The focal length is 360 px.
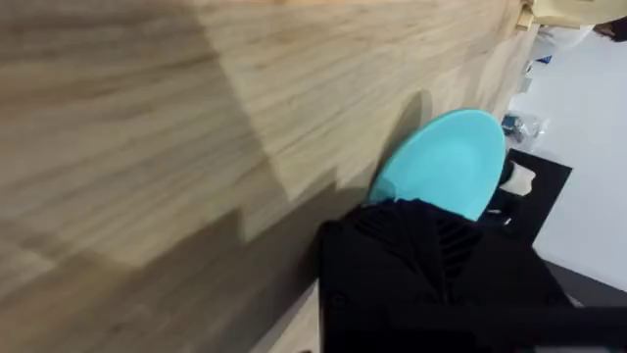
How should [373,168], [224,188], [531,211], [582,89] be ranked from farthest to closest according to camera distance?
[531,211]
[582,89]
[373,168]
[224,188]

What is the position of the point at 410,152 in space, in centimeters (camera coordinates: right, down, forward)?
(5.5, -1.5, 19.6)

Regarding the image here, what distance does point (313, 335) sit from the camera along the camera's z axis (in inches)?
8.10

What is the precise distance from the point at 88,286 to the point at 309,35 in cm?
7.9

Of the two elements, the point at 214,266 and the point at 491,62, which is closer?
the point at 214,266

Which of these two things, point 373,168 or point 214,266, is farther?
point 373,168

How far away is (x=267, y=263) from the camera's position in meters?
0.13

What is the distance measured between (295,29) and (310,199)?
64 millimetres

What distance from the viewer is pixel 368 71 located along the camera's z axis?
13.8cm

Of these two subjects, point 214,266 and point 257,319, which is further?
point 257,319

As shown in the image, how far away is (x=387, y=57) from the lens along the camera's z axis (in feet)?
0.49

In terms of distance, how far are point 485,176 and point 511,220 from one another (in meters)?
2.17

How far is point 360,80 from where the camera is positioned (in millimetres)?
134

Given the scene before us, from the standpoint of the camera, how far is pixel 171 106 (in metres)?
0.07

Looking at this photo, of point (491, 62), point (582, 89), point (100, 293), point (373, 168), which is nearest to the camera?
point (100, 293)

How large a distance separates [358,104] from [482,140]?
108 mm

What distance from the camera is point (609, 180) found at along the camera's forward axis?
183.2 centimetres

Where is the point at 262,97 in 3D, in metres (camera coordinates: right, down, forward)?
(-0.012, -0.021, 0.090)

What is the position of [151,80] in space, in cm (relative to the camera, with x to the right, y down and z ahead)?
(-2.8, -1.8, 6.3)

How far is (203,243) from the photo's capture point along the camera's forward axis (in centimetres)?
9.1

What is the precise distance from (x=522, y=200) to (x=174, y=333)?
2317 mm

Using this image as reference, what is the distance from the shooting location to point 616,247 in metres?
1.89

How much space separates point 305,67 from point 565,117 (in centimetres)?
224.8
